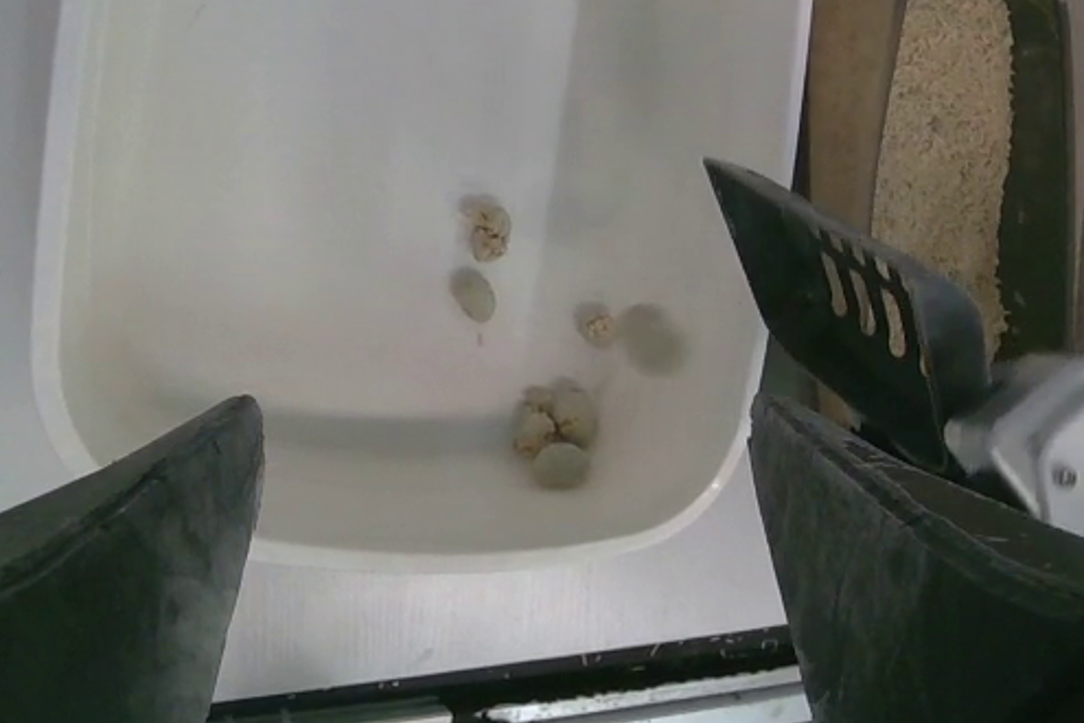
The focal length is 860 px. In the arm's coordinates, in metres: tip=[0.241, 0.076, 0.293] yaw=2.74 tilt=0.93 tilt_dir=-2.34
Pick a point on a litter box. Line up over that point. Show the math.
Litter box: at (362, 7)
Spot straight below the gripper: (253, 337)
Error right in the picture ≈ 0.054 m
Error up in the picture ≈ 0.161 m
Picture right, in the arm's axes = (cos(yaw), sin(yaw)) = (cos(2.74), sin(2.74)) = (-0.920, 0.391)
Picture up, in the arm's axes = (-sin(yaw), cos(yaw)) = (-0.391, -0.920)
Move = error right * picture right + error up * picture up = 0.054 * (-0.920, 0.391) + 0.161 * (-0.391, -0.920) = (-0.113, -0.127) m
New position = tip + move = (0.241, 0.076) + (-0.113, -0.127) = (0.128, -0.051) m
Distance to move = sqrt((-0.113)^2 + (-0.127)^2) = 0.170 m
Lined up before moving (within 0.02 m)? 0.170 >= 0.02, so no
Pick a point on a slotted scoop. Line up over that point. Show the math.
Slotted scoop: at (888, 331)
Spot straight below the gripper: (253, 337)
Error right in the picture ≈ 0.162 m
Error up in the picture ≈ 0.007 m
Picture right, in the arm's axes = (cos(yaw), sin(yaw)) = (cos(2.74), sin(2.74)) = (-0.920, 0.391)
Picture up, in the arm's axes = (-sin(yaw), cos(yaw)) = (-0.391, -0.920)
Move = error right * picture right + error up * picture up = 0.162 * (-0.920, 0.391) + 0.007 * (-0.391, -0.920) = (-0.152, 0.057) m
New position = tip + move = (0.241, 0.076) + (-0.152, 0.057) = (0.089, 0.133) m
Distance to move = sqrt((-0.152)^2 + 0.057^2) = 0.162 m
Lined up before moving (within 0.02 m)? 0.162 >= 0.02, so no
